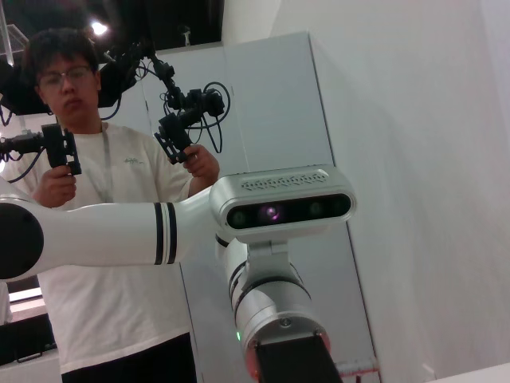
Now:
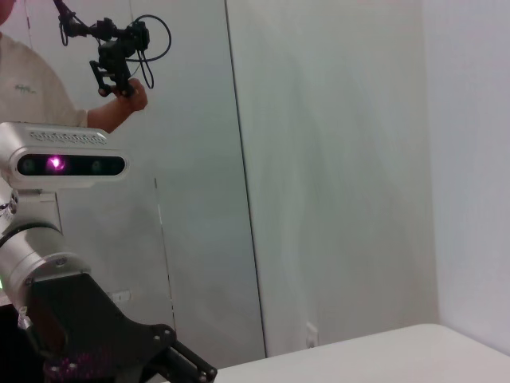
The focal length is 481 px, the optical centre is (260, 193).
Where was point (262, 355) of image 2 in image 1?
out of view
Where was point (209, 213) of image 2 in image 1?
[316, 259]
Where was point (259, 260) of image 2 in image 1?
[368, 303]
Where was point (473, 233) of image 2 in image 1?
out of view
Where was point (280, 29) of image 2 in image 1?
[369, 86]
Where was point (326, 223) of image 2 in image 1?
[431, 265]
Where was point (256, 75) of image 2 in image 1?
[351, 127]
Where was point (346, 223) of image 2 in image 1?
[451, 264]
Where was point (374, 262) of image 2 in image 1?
[483, 303]
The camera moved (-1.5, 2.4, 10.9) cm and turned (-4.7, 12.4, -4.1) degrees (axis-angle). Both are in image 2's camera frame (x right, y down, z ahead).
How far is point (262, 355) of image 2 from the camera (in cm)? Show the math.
In image 1: out of view, so can't triangulate
Estimated depth ≈ 162.3 cm
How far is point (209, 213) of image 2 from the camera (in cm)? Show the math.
In image 1: (316, 259)
Lens distortion: small
With the camera's turn undone = (316, 259) rotated by (4.7, -12.4, 4.1) degrees = (208, 219)
Disparity in y = 219 - 213 = 6 px, too small to triangulate
Estimated depth ≈ 156.1 cm
